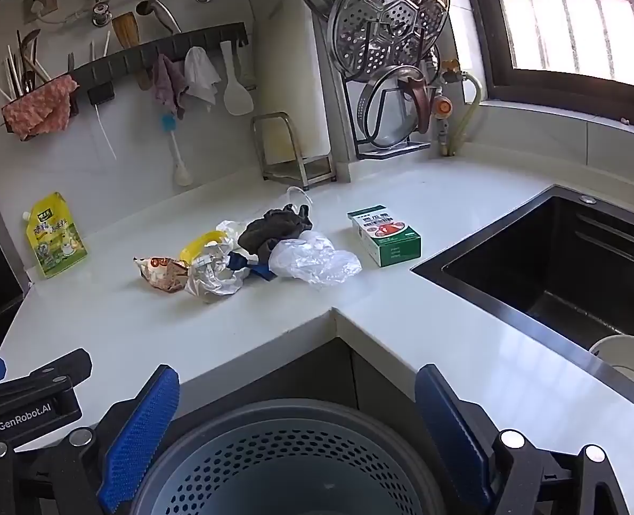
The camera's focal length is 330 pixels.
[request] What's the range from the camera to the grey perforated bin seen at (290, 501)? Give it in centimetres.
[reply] 35.1 centimetres.
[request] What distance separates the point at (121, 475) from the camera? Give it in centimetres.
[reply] 5.9 centimetres.
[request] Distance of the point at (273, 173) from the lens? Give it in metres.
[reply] 0.776 metres.
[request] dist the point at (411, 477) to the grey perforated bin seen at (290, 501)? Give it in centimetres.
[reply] 23.5 centimetres.
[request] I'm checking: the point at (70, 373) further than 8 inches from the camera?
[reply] No.
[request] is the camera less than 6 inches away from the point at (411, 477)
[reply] No.
